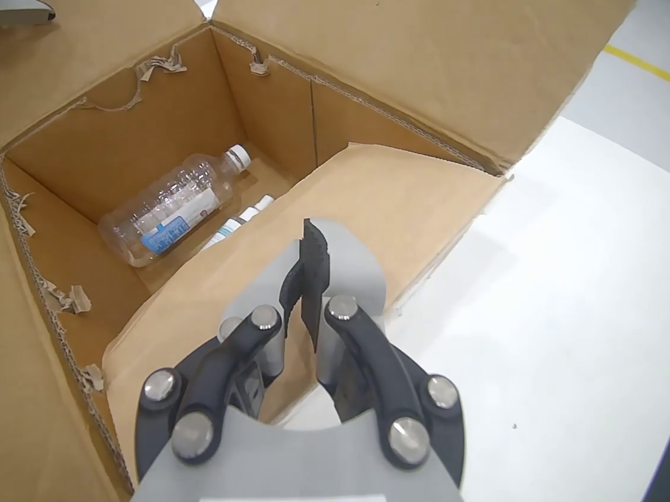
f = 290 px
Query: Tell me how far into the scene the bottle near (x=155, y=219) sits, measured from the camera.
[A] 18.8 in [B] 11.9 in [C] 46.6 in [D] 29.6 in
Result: B
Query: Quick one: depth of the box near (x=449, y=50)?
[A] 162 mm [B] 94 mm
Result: A
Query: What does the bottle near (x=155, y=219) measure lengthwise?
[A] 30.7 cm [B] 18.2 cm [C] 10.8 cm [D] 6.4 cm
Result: B
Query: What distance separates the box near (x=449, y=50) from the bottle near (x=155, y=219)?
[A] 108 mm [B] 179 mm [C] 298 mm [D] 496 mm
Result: C
